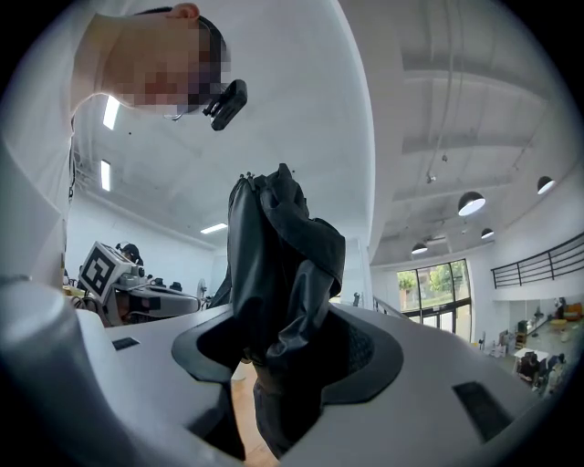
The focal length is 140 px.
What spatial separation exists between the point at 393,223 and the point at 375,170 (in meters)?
4.391

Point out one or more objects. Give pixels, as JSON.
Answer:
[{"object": "umbrella", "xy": [283, 245]}]

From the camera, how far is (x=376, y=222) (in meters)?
1.847

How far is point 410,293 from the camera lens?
4.474 m

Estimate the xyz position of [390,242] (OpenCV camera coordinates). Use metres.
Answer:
(4.075, 0.343, 5.092)

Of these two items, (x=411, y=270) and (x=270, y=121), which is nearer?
(x=270, y=121)

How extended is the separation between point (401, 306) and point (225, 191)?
7.655m

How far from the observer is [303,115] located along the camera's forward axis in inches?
71.85

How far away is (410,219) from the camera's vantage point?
3.991 meters

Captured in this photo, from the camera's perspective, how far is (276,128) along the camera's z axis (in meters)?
2.032

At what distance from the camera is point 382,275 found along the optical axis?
501.1cm

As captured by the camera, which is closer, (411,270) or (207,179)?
(207,179)

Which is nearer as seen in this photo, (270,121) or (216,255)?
(270,121)

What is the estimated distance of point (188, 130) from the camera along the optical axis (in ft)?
6.125

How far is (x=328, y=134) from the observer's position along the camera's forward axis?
2.089 metres

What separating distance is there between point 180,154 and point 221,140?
1124 mm

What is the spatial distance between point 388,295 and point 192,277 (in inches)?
297.73

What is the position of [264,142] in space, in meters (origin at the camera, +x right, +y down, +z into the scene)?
(-0.536, -1.712, 2.288)
